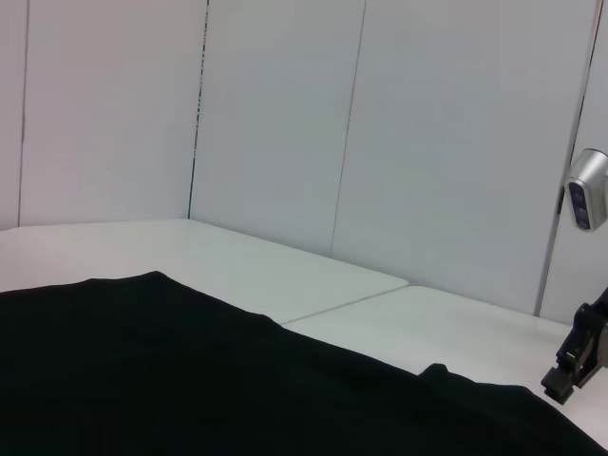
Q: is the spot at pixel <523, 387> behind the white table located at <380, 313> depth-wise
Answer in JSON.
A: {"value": false}
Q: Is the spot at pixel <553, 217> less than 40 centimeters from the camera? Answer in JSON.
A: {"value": false}
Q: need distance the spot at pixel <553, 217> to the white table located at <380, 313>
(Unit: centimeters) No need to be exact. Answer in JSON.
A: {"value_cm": 32}
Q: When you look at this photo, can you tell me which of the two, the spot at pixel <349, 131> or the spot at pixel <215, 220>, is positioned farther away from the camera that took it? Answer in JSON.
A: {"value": "spot at pixel <215, 220>"}
